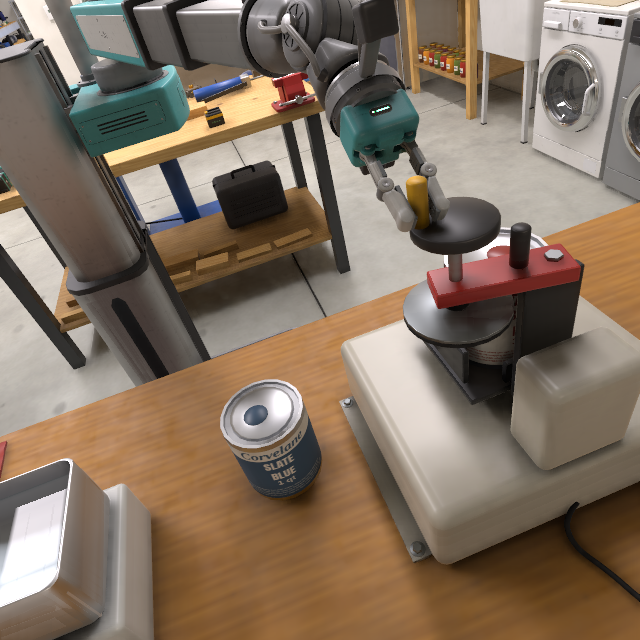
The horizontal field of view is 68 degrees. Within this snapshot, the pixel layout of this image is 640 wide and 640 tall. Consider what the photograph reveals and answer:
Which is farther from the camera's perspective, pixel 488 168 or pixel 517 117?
pixel 517 117

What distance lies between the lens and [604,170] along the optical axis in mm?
2702

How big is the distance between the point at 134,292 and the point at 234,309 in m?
1.34

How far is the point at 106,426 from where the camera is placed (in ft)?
2.64

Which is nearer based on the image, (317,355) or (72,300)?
(317,355)

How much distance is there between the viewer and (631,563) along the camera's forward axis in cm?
49.9

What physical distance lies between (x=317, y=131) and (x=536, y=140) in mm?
1805

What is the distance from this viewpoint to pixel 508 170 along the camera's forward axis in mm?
3043

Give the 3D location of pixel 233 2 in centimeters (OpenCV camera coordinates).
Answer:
(-9.8, -36.1, 53.8)

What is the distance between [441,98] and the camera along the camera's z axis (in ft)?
14.10

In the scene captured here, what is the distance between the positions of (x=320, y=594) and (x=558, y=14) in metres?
3.12

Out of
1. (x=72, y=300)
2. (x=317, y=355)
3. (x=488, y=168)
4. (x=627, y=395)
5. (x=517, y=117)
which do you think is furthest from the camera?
(x=517, y=117)

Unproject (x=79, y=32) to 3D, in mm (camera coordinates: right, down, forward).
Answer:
(-551, -659, 1085)

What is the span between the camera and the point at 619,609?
47.1 centimetres

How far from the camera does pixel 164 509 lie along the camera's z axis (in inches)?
26.05

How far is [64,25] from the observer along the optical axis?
3.500 feet

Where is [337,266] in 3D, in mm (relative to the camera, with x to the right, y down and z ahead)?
(95, -290, 2564)

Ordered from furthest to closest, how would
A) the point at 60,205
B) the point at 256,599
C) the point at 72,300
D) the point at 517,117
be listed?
1. the point at 517,117
2. the point at 72,300
3. the point at 60,205
4. the point at 256,599

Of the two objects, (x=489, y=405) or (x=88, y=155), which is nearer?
(x=489, y=405)

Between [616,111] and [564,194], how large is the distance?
18.27 inches

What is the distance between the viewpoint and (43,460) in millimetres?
776

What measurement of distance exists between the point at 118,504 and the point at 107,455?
7.75 inches

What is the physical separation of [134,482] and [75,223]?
64.3 centimetres
